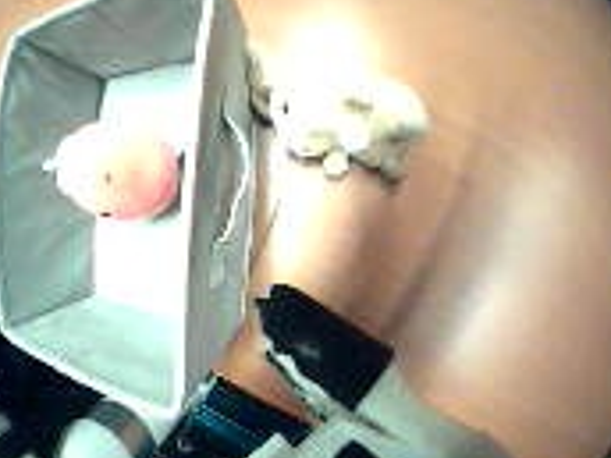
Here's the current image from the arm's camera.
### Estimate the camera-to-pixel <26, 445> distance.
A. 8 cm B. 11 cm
B

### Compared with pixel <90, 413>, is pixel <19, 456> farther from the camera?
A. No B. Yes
A

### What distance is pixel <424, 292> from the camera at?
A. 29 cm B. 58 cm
A

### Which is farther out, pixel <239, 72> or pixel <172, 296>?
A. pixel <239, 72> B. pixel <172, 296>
B

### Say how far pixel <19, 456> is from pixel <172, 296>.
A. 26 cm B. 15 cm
A

